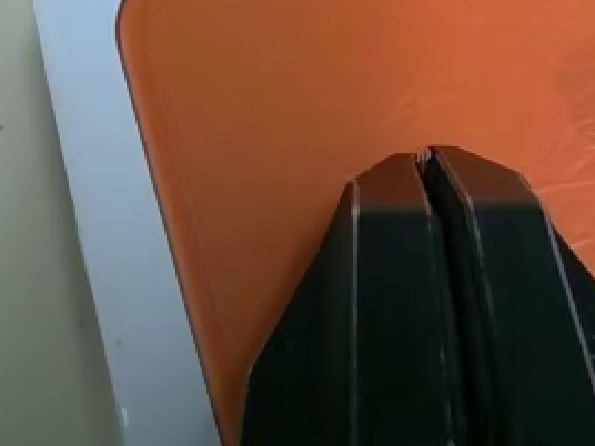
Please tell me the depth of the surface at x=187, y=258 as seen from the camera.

9.9cm.

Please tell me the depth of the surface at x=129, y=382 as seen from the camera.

9.3cm.

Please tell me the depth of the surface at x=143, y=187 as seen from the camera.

10.3cm.

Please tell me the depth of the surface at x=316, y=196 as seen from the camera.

10.2cm.

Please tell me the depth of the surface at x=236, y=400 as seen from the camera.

9.1cm.

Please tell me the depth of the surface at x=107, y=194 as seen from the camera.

10.3cm.

